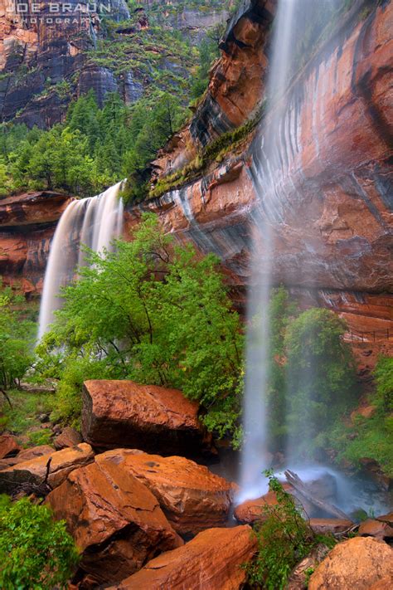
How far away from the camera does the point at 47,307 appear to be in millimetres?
28547

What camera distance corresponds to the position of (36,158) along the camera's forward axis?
29.6 m

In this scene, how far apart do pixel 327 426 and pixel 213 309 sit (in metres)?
4.59

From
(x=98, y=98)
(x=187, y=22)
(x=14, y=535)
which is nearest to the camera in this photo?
(x=14, y=535)

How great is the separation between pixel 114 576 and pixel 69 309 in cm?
914

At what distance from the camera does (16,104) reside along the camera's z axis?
61.4m

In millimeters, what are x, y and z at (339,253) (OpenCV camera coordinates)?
(4436, -1286, 10703)

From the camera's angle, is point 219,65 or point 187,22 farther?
point 187,22

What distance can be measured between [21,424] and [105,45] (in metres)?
75.2

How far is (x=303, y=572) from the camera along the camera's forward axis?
4.50 meters

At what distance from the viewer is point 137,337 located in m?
12.4

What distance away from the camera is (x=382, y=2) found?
6.64 m

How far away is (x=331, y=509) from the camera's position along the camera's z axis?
7137 mm

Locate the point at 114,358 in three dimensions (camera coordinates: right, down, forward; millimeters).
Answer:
(-2910, 2246, 12297)

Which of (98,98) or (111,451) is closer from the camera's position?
(111,451)

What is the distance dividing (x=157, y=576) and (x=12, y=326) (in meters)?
17.0

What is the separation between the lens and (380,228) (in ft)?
30.0

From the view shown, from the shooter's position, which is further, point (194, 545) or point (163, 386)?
point (163, 386)

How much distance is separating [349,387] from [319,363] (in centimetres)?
122

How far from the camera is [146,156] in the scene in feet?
76.1

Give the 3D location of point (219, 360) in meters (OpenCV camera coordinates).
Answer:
(0.66, 1.91, 10.06)

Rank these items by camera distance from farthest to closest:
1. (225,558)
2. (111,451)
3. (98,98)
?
(98,98) > (111,451) > (225,558)

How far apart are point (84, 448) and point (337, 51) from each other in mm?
11123
